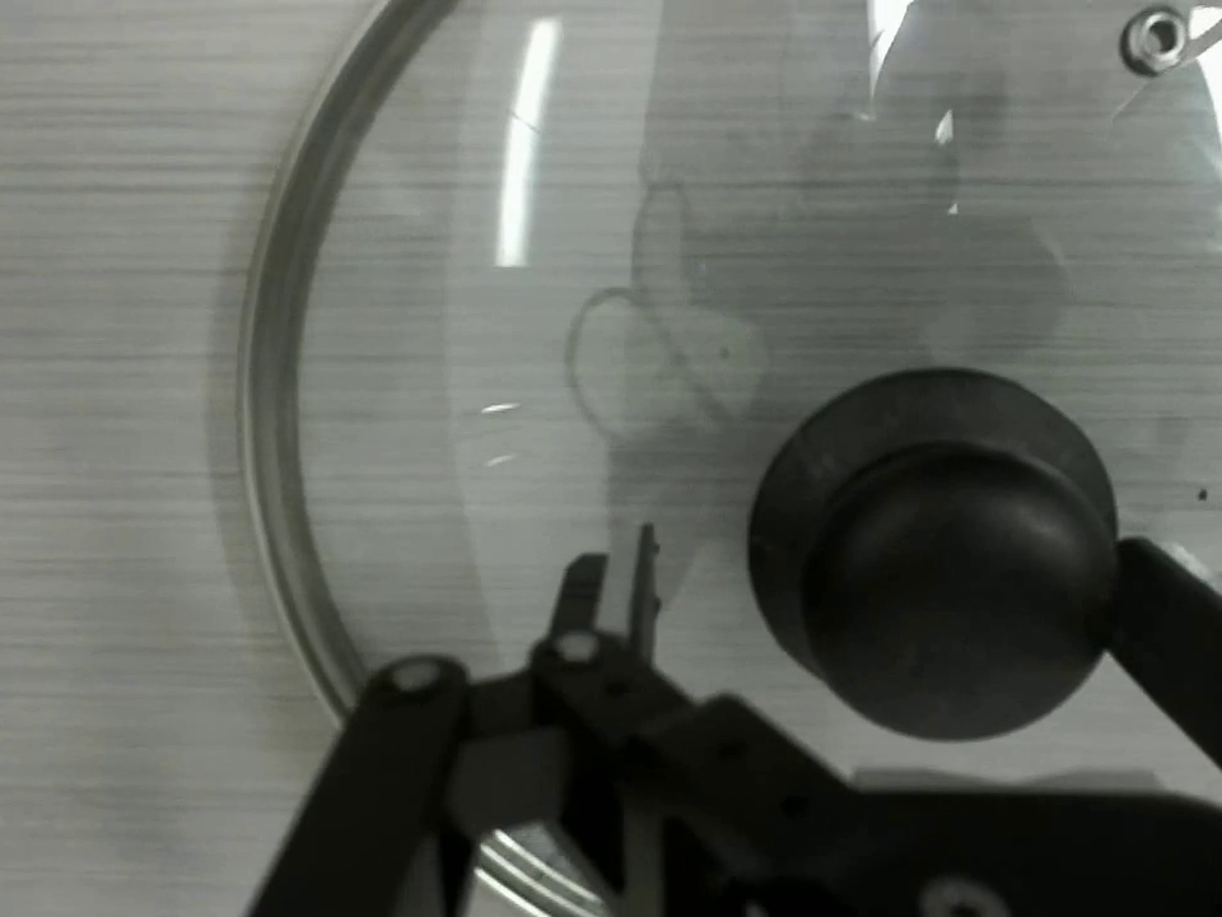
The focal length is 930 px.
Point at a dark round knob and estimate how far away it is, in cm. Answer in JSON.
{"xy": [934, 520], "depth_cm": 14.4}
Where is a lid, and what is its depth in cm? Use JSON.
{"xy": [657, 214], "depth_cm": 18.0}
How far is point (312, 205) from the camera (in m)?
0.180
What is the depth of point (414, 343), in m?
0.189
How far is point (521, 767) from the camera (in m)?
0.112
